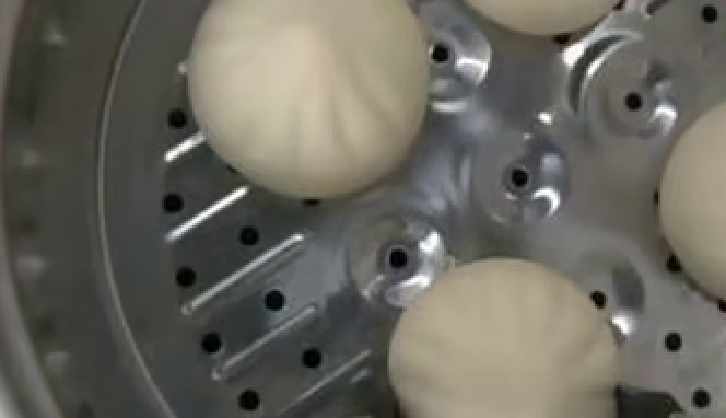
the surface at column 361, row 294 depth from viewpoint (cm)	24.9
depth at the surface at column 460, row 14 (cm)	25.7
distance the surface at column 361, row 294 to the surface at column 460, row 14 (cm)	10.5
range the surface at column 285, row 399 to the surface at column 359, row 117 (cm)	10.1
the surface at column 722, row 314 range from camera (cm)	24.0
